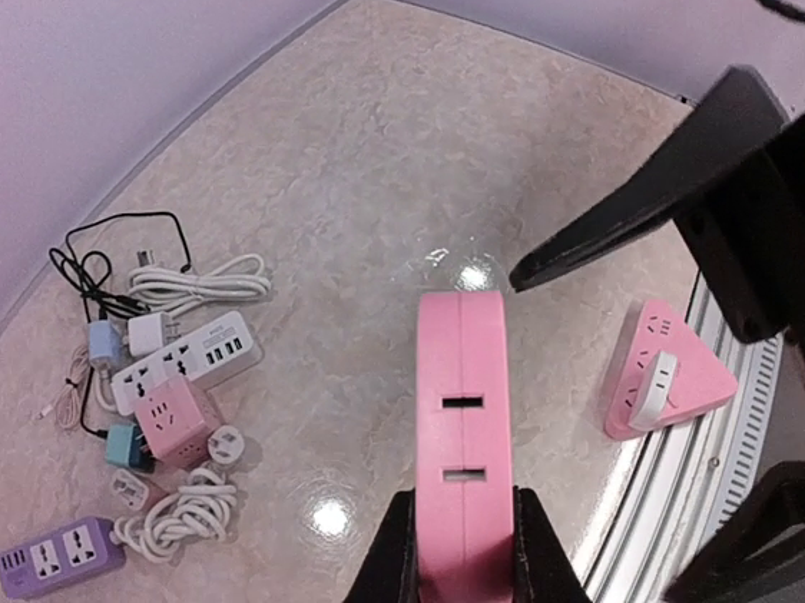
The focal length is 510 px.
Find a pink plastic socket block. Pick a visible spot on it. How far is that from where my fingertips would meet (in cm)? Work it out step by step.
Where the fingertips would meet: at (462, 510), depth ≈ 9.4 cm
Pink plastic socket block: at (464, 509), depth ≈ 7.5 cm
Forward = object depth − fingertip depth = 7.5 − 9.4 = -1.9 cm
Right of the fingertips ≈ 0.0 cm
Down from the fingertips ≈ -1.1 cm
Straight-line distance = √(forward² + right² + down²) = √((-1.9)² + 0.0² + (-1.1)²) = 2.2 cm
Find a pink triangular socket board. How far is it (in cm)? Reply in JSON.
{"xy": [704, 384], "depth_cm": 43.0}
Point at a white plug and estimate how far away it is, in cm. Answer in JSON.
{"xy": [649, 406], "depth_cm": 37.7}
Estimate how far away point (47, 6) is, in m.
0.383
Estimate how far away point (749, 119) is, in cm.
10.3
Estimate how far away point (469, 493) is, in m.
0.076
